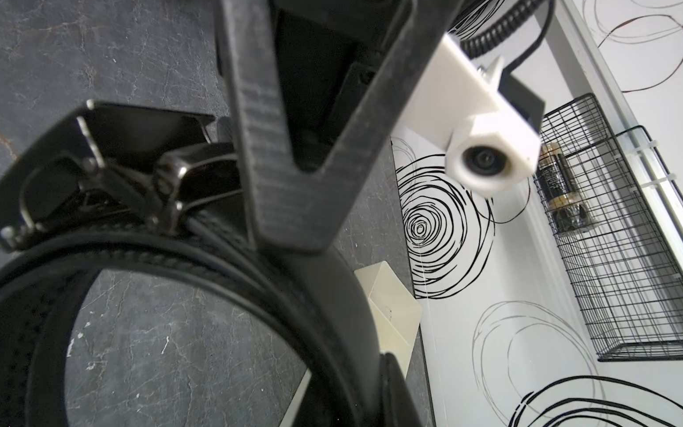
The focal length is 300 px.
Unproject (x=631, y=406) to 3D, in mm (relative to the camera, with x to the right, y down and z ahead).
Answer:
(444, 274, 441)

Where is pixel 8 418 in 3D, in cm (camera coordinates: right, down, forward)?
(-11.3, 6.5, 11.0)

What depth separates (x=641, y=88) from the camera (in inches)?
18.48

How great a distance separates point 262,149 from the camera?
64mm

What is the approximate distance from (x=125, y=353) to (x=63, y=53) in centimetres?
32.4

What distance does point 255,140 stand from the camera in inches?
2.52

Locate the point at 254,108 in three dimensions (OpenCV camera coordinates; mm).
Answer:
(-18, -21, 63)

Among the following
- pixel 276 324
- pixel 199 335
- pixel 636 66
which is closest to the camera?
pixel 276 324

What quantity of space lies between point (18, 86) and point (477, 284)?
0.74 metres

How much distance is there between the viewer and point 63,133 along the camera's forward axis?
7.4 cm

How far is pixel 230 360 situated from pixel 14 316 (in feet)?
1.08

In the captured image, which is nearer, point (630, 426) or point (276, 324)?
point (276, 324)

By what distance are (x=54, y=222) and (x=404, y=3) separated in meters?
0.10

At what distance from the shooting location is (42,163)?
0.07 meters

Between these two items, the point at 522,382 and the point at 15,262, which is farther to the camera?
the point at 522,382

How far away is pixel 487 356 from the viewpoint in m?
0.60

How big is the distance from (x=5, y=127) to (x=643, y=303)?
0.82 metres

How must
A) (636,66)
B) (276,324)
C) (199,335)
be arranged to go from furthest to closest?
(636,66)
(199,335)
(276,324)

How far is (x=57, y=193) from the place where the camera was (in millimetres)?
77

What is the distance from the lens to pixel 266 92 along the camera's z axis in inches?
2.48

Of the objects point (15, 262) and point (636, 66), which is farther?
point (636, 66)

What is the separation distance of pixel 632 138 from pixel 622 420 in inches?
16.18

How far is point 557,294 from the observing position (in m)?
0.52
